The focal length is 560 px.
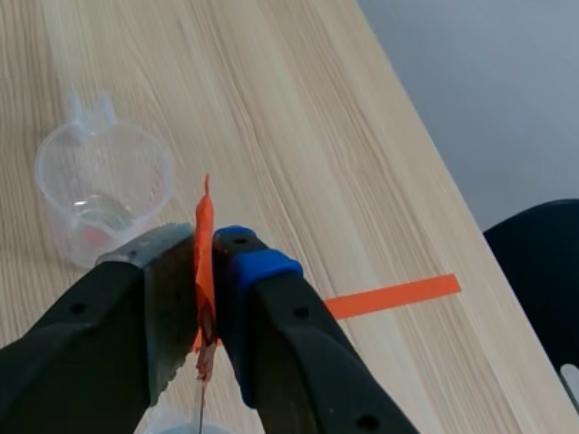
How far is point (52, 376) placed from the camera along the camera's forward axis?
0.07 meters

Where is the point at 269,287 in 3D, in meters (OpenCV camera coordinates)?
(-0.004, 0.013, 0.099)

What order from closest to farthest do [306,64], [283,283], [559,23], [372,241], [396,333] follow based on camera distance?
[283,283] → [396,333] → [372,241] → [306,64] → [559,23]

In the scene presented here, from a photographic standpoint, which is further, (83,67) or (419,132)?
(419,132)

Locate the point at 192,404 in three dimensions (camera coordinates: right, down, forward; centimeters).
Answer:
(-7.2, 13.9, 40.6)

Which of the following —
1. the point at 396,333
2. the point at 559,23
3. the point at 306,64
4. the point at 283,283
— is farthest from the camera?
the point at 559,23

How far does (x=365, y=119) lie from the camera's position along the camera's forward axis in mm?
633

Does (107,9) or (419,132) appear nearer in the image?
(107,9)

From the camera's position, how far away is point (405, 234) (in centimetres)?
56.7

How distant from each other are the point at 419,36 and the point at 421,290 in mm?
583

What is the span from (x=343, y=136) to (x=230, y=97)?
127 mm

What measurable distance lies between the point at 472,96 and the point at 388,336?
0.66m

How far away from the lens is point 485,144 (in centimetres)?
109.4

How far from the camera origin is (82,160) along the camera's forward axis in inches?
16.78

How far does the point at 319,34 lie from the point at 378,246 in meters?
0.29

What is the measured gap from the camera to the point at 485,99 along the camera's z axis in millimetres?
1021

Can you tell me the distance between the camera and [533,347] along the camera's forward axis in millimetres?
551

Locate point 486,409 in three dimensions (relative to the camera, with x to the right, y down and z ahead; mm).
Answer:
(174, 170, 497)

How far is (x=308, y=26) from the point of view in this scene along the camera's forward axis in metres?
0.68

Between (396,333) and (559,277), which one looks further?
(559,277)

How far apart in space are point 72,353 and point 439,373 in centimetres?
46.8

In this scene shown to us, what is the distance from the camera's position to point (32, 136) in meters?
0.47

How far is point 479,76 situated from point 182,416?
82.0 centimetres
